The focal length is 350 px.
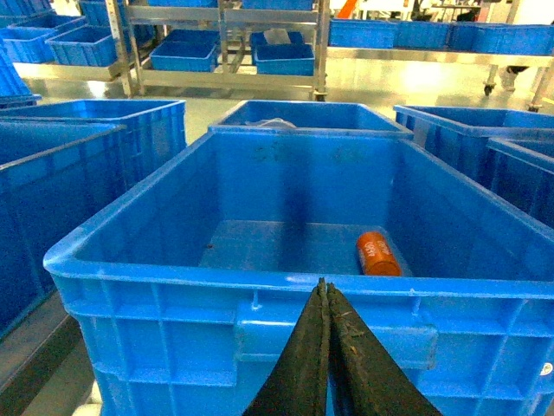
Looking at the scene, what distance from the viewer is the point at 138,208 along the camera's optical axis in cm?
28.0

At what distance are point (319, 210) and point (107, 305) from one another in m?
0.447

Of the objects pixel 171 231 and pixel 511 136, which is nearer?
pixel 171 231

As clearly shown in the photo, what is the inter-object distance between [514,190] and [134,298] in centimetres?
54.0

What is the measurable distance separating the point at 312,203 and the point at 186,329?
0.428 m

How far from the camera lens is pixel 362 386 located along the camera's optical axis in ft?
0.213

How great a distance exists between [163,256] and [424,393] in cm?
24.7

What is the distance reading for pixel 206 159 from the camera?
0.505 meters

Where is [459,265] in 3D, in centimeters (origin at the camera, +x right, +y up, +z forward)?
(17.1, -4.8, 33.7)

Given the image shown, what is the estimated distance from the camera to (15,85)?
37.07 inches

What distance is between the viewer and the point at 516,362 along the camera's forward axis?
0.660 ft

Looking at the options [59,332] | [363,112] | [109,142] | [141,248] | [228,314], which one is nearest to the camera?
[228,314]

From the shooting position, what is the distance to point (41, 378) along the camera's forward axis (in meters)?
0.316

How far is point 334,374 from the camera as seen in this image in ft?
0.262

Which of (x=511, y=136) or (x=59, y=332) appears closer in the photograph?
(x=59, y=332)

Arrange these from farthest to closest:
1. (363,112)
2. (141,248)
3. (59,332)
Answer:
1. (363,112)
2. (59,332)
3. (141,248)

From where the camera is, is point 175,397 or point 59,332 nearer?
point 175,397

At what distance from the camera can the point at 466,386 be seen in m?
0.207

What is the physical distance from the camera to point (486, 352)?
0.645ft

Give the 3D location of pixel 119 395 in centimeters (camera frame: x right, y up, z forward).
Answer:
(-10.5, -11.5, 22.0)

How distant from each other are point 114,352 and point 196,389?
0.054 metres

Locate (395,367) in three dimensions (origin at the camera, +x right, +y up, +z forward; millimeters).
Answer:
(24, -33, 75)

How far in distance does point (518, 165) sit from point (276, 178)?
1.183ft
